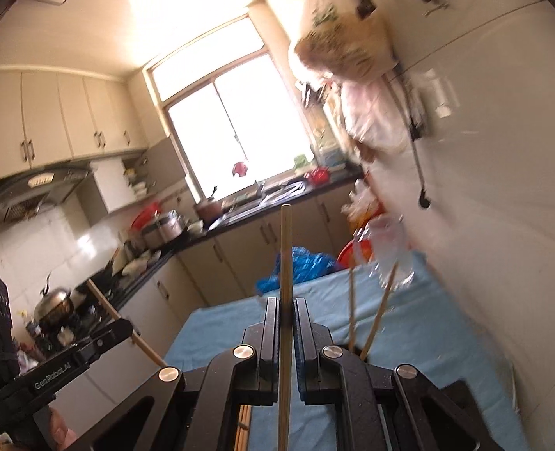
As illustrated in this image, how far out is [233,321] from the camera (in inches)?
23.70

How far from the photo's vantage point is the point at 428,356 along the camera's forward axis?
27.5 centimetres

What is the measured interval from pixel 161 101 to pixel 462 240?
8.283 ft

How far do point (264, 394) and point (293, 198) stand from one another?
1451 mm

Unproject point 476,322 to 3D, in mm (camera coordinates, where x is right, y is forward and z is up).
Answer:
(524, 426, -242)

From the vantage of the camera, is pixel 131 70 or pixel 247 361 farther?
pixel 131 70

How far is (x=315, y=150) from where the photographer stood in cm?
184.2

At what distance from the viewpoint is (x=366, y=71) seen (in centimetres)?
43.7

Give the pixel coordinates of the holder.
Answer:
(358, 349)

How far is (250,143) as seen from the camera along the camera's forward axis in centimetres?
199.2

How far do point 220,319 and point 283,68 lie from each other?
6.430 feet

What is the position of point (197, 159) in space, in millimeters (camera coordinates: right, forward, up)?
(-744, 2085, 618)

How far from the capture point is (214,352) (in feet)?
1.638

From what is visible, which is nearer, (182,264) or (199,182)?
(182,264)

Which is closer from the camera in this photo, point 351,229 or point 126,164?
point 351,229

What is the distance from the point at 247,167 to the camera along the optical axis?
1.799 meters

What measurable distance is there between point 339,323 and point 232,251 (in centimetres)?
126.0

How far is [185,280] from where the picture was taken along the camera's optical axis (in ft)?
5.456
